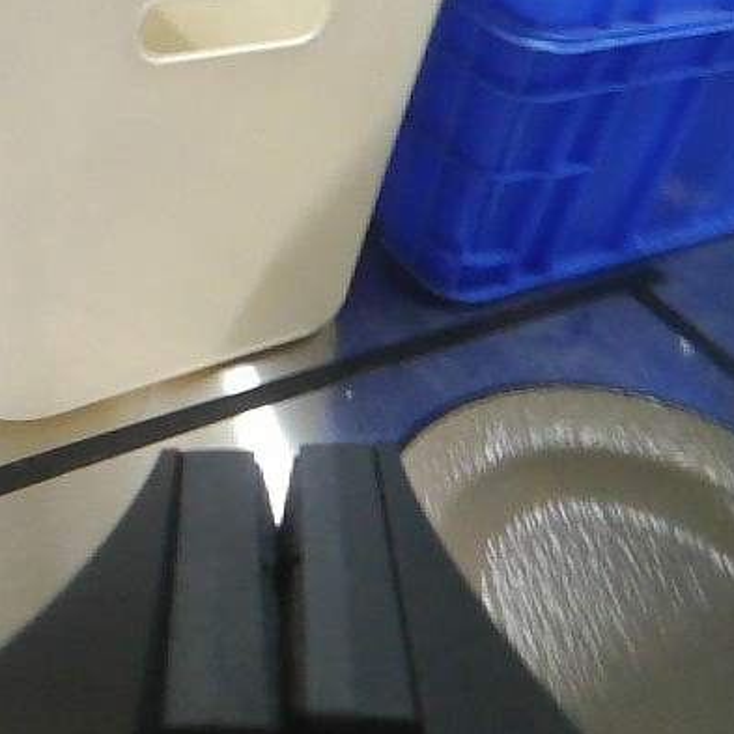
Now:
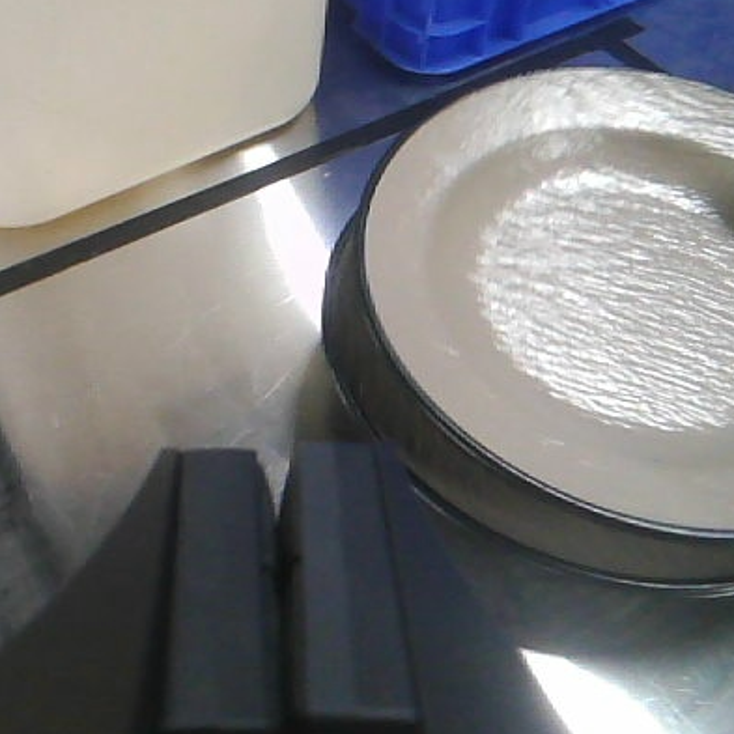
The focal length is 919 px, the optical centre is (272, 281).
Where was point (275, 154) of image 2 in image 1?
[297, 368]
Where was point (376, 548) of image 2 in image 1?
on the gripper
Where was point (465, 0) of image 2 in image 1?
[501, 234]
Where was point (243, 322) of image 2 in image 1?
hidden
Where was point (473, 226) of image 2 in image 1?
[526, 491]
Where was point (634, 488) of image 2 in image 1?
out of view
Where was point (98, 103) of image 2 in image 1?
[127, 303]
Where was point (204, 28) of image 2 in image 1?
[249, 239]
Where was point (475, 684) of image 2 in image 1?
on the gripper
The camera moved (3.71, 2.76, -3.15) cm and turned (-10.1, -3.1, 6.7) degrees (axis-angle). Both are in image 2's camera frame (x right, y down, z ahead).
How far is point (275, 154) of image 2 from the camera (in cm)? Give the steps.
In image 1: (297, 368)
Lens distortion: small
Without the rotation = (297, 368) rotated by (10.1, 3.1, -6.7) degrees = (347, 199)
Disparity in x = 347 - 275 = 72 px
Pixels from centre = 347 - 272 = 75 px
Depth = (focal length × move right - pixels from centre × move ahead) / disparity = (919 × 3.71 - 75 × (-3.15)) / 72 = (3409.49 - (-236.25)) / 72 = 3645.74 / 72 = 50.6 cm
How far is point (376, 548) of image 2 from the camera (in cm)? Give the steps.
In image 1: it moves with the camera, so can't triangulate
Depth by eye ≈ 9.5 cm
